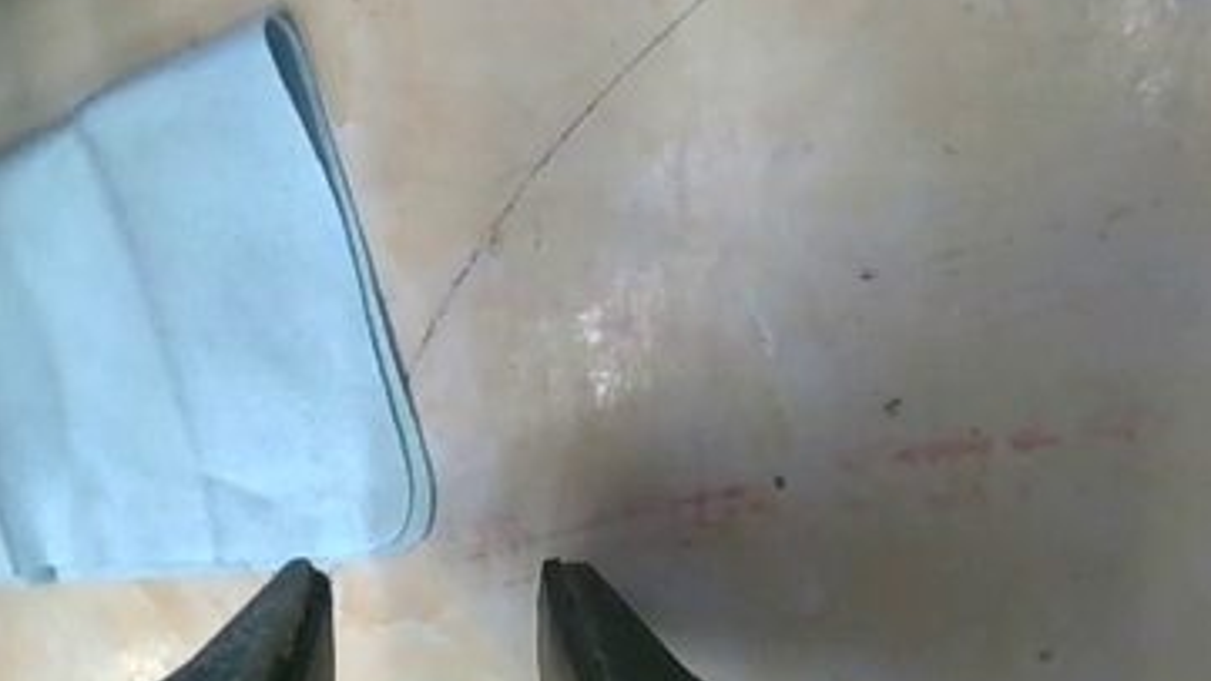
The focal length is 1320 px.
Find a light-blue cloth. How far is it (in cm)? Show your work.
Pixel: (109, 343)
Edge pixels: (27, 140), (221, 568)
Span in the image = sqrt((221 - 27)**2 + (568 - 140)**2) = 470 px
Real span ~ 6.8 cm
Depth = focal length * real span / span in the image = 1320 * 6.8 / 470 = 19.1 cm
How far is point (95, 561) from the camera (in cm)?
20.9
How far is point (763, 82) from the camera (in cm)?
12.2
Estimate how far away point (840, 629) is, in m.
0.13
